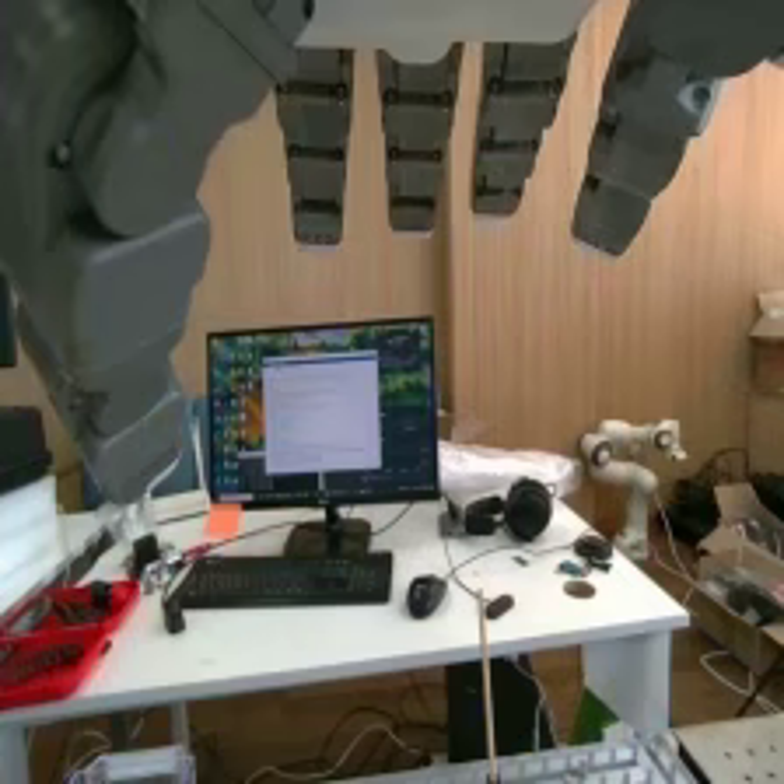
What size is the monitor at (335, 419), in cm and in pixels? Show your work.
True span ≈ 53.0 cm
Edge pixels: (212, 424), (436, 415)
Span in pixels = sqrt((436 - 212)^2 + (424 - 415)^2) = 224 px
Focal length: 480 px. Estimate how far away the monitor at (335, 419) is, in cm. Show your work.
Distance from the camera = focal length * true span / span in pixels = 480 * 53.0 / 224 = 113.6 cm
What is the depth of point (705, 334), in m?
2.932
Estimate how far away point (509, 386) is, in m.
2.748
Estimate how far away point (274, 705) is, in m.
1.826
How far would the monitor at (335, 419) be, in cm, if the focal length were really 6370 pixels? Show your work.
Distance from the camera = focal length * true span / span in pixels = 6370 * 53.0 / 224 = 1507.2 cm
